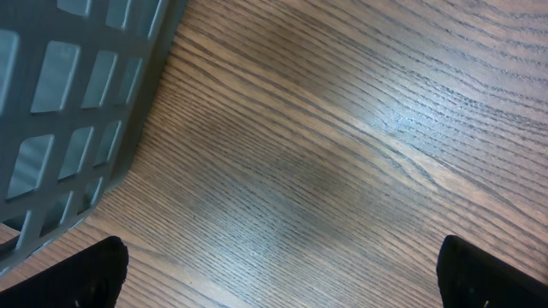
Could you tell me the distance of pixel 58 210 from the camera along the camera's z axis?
0.480ft

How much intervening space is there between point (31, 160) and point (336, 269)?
0.781ft

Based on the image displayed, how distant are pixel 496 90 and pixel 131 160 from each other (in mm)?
247

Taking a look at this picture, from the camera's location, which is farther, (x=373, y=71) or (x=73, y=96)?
(x=373, y=71)

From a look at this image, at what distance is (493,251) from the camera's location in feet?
0.585

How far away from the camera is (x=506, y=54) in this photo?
15.9 cm

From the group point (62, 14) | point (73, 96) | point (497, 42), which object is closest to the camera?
point (62, 14)

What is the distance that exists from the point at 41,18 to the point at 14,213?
0.076 meters

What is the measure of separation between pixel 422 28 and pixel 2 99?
0.197 meters

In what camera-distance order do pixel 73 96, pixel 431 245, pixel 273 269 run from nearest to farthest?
pixel 73 96, pixel 431 245, pixel 273 269

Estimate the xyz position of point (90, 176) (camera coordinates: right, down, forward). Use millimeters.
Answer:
(-104, 12, 154)

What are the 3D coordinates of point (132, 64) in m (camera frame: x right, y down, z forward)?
(-0.077, -0.049, 0.149)

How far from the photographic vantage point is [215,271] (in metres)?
0.216

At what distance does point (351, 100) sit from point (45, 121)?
155mm

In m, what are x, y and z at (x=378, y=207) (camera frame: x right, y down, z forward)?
(0.069, 0.035, 0.186)

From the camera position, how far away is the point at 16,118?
0.298 ft

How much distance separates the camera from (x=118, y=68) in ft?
0.434

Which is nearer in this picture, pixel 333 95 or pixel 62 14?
pixel 62 14

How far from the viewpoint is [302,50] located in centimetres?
17.7

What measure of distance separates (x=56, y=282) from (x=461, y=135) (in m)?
0.201

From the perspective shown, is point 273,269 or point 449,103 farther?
point 273,269

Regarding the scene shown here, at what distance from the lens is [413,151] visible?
0.578ft

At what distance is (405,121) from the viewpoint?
0.174 metres
